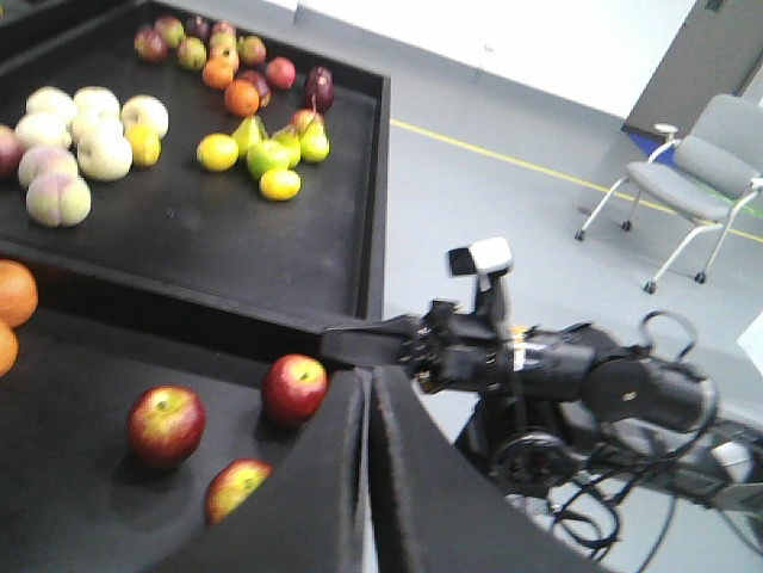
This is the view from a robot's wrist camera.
Input: Edge to edge, how wide is the dark maroon apples, in m?
Output: About 0.070 m, judging by the image.
Input: Estimate the distance between the camera and the dark maroon apples. I need it in m.
Output: That's 0.566 m.
